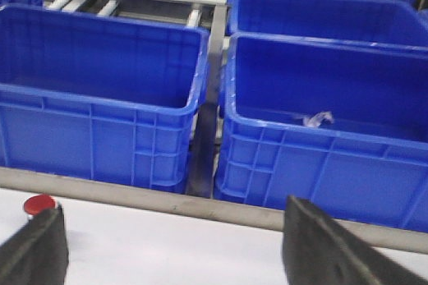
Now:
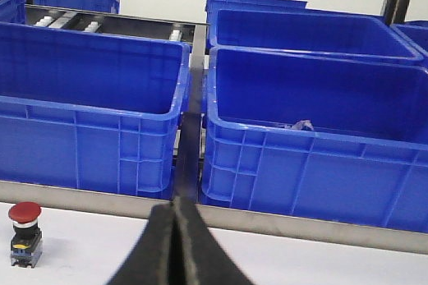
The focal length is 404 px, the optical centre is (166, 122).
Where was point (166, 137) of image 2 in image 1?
[182, 132]
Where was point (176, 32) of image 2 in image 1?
[195, 12]
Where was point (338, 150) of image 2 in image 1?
[360, 151]
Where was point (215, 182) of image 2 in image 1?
[230, 178]
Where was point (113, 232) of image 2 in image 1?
[127, 224]
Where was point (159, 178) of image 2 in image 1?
[174, 172]
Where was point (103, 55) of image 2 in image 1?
[120, 41]
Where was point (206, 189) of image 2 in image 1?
[221, 184]
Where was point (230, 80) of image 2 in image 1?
[249, 69]
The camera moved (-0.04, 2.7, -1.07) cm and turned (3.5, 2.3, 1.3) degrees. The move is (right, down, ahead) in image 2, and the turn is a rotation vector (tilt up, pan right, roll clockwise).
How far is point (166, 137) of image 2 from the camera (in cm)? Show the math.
In image 1: (182, 132)
Lens distortion: small
With the camera's turn undone = (182, 132) rotated by (-3.5, -2.3, -1.3) degrees = (166, 157)
Shift in y = 157 - 137 = 20 px
Pixels from centre = 157 - 122 = 35 px
Depth = (focal length × move down - pixels from centre × move ahead) / shift = (404 × 2.7 - 35 × (-1.07)) / 20 = (1090.8 - (-37.45)) / 20 = 1128.25 / 20 = 56.4 cm
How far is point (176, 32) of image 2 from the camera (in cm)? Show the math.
In image 1: (195, 12)
Lens distortion: small
With the camera's turn undone = (195, 12) rotated by (-3.5, -2.3, -1.3) degrees = (176, 38)
Shift in y = 38 - 32 = 6 px, too small to triangulate
Depth ≈ 141.0 cm
